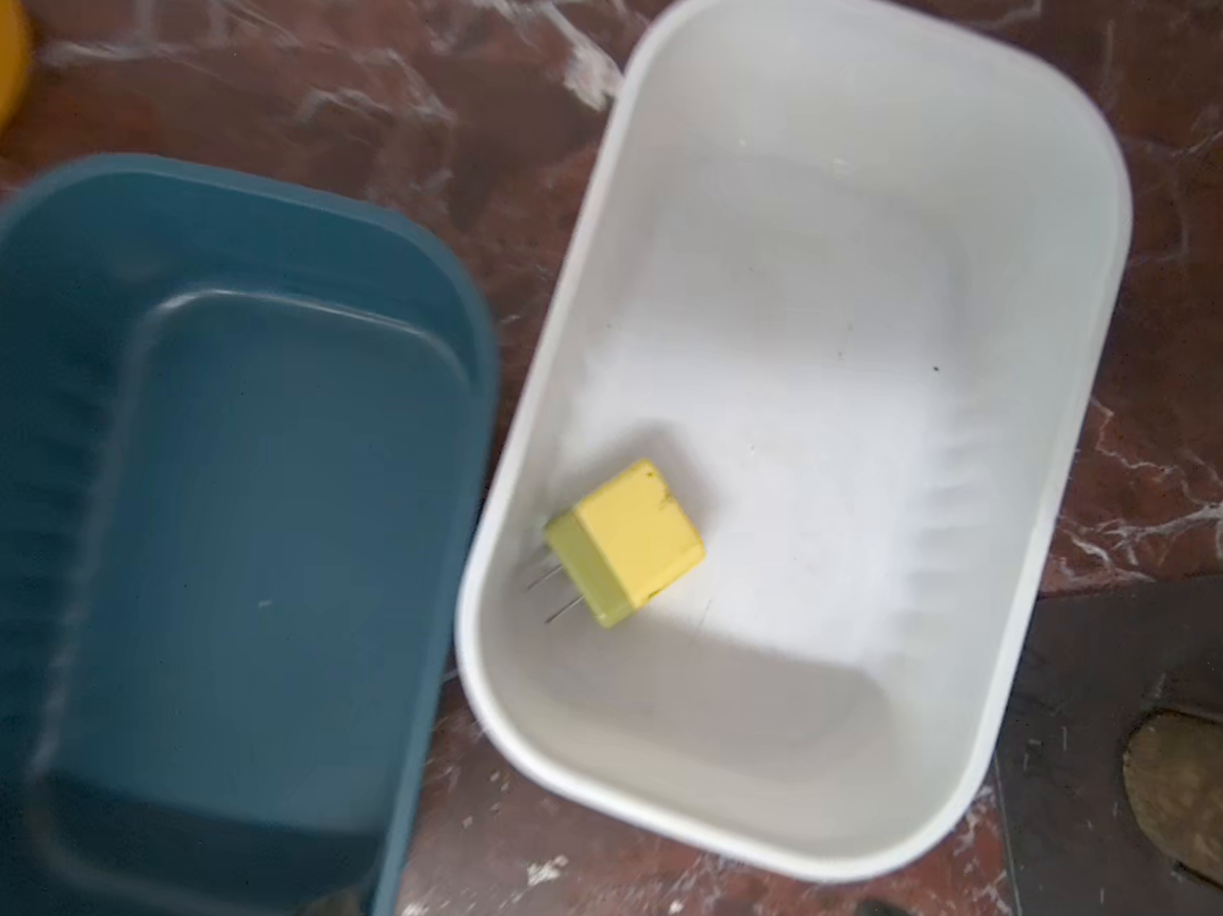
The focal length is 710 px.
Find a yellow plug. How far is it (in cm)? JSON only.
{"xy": [623, 538], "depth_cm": 24.7}
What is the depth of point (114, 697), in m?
0.266
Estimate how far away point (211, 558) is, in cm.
27.0
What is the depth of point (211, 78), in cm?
28.5
